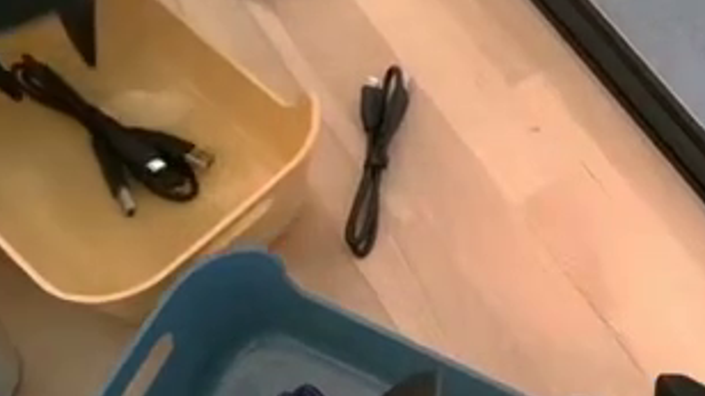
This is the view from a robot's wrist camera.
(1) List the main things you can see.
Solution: Yellow bin, blue bin, black cables, wooden surface
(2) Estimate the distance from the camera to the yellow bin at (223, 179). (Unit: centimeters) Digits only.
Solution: 43.2
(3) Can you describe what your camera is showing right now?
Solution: I'm looking down at a light wooden surface with a yellow bin on the left and a blue bin at the bottom. A bundled black cable lies on the wood, and more black cabling is inside the yellow bin. A dark-edged grey object shows in the top right corner.
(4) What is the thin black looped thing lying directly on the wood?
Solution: A bundled cable
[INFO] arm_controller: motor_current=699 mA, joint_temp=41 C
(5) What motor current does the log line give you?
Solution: The log line gives a motor current of 699 mA.
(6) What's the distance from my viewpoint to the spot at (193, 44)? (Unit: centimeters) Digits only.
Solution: 43.8
